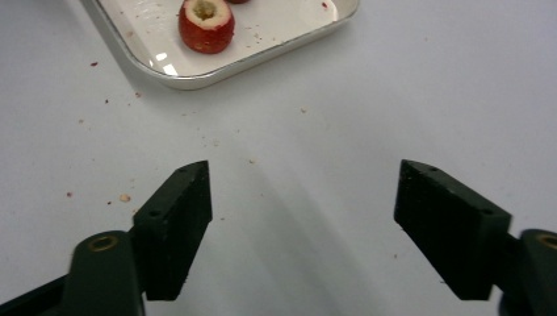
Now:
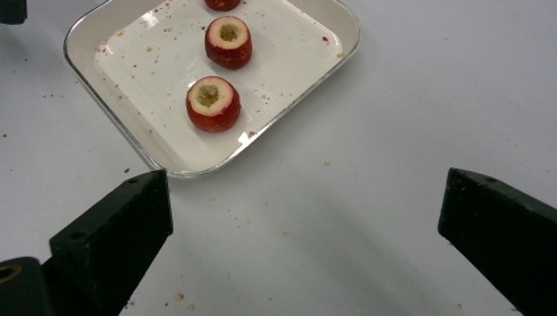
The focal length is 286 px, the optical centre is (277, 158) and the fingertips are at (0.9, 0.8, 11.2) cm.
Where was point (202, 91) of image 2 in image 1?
[199, 6]
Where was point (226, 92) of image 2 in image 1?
[224, 13]
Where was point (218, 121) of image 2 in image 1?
[209, 38]
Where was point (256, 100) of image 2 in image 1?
[249, 37]
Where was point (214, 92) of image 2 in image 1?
[211, 12]
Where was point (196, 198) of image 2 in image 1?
[167, 108]
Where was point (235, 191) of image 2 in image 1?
[209, 112]
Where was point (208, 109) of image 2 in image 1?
[202, 22]
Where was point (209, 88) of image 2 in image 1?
[207, 6]
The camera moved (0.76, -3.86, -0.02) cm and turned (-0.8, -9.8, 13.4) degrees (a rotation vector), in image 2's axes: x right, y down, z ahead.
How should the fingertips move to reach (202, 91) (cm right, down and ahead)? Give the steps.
Match in image 1: (199, 6)
Lens distortion: small
With the camera's turn undone = (199, 6) rotated by (0.8, 9.8, -13.4) degrees = (217, 23)
Disparity in y = 23 - 91 = -68 px
Pixels from centre = 23 - 158 = -135 px
Depth = (focal length * move down - pixels from centre * move ahead) / disparity = (286 * (-3.86) - (-135) * (-0.02)) / (-68) = (-1103.96 - 2.7) / (-68) = -1106.66 / (-68) = 16.3 cm
Right of the camera = (x - centre x) * depth / focal length = (202 - 277) * 16.3 / 286 = -4.3 cm
Down from the camera = (y - centre y) * depth / focal length = (91 - 158) * 16.3 / 286 = -3.8 cm
From the fingertips = (right, down, depth) - fingertips = (-4.3, -3.8, 16.3) - (0.9, 0.8, 11.2) = (-5.2, -4.6, 5.1) cm
Between the fingers? no
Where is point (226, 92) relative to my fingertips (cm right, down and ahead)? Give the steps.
Match in image 1: (224, 13)
Lens distortion: small
With the camera's turn undone = (224, 13) rotated by (0.8, 9.8, -13.4) degrees = (241, 22)
Disparity in y = 22 - 92 = -70 px
Pixels from centre = 22 - 158 = -136 px
Depth = (focal length * move down - pixels from centre * move ahead) / disparity = (286 * (-3.86) - (-136) * (-0.02)) / (-70) = (-1103.96 - 2.72) / (-70) = -1106.68 / (-70) = 15.8 cm
Right of the camera = (x - centre x) * depth / focal length = (226 - 277) * 15.8 / 286 = -2.8 cm
Down from the camera = (y - centre y) * depth / focal length = (92 - 158) * 15.8 / 286 = -3.6 cm
From the fingertips = (right, down, depth) - fingertips = (-2.8, -3.6, 15.8) - (0.9, 0.8, 11.2) = (-3.7, -4.4, 4.6) cm
Between the fingers? no
